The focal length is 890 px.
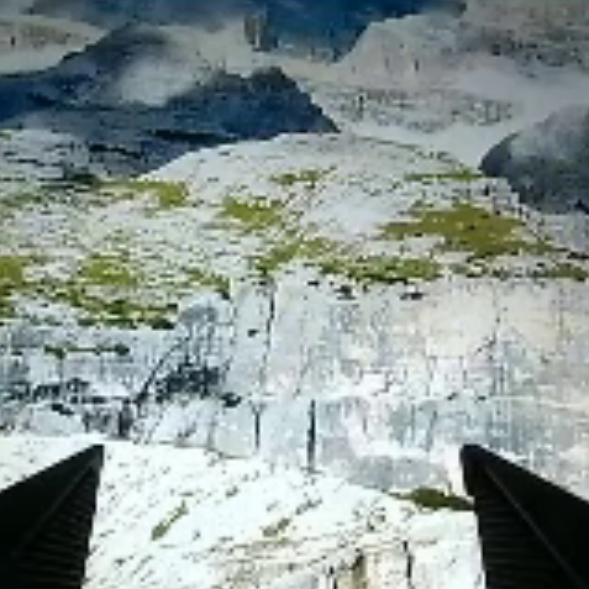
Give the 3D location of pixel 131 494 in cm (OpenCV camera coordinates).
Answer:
(-8.7, 10.7, 47.1)

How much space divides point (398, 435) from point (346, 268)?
97 millimetres

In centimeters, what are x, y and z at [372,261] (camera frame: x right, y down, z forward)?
(4.4, -1.9, 50.4)

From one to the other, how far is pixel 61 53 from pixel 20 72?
0.027 meters

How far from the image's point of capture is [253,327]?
1.632ft

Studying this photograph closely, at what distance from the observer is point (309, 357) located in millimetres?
494

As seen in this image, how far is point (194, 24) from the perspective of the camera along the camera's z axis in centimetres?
54.7

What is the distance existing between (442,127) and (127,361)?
22.6 centimetres

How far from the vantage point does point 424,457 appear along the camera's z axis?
473 mm

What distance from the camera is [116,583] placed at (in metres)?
0.457

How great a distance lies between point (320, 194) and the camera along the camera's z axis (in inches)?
20.23

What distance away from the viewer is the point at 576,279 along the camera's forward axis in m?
0.495

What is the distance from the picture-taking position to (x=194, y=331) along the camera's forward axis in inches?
19.48

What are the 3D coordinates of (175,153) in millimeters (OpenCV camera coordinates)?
(-69, -82, 522)

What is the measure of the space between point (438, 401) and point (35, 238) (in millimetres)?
246

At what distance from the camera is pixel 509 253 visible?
1.644 feet

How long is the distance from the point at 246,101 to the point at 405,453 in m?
0.225

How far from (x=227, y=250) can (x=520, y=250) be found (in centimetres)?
16.4
